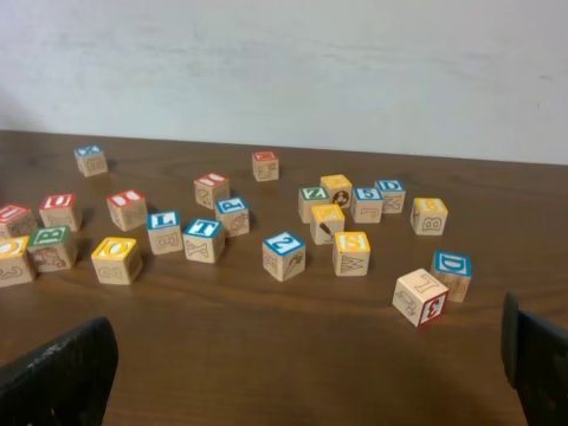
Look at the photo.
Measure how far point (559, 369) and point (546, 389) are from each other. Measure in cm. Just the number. 1.0
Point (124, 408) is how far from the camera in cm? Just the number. 25.5
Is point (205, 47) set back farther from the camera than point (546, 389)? yes
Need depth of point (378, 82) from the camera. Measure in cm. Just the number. 55.0
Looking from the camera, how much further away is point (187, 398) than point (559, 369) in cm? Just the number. 18.6
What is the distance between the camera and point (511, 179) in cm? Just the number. 53.1
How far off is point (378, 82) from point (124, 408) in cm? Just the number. 49.6
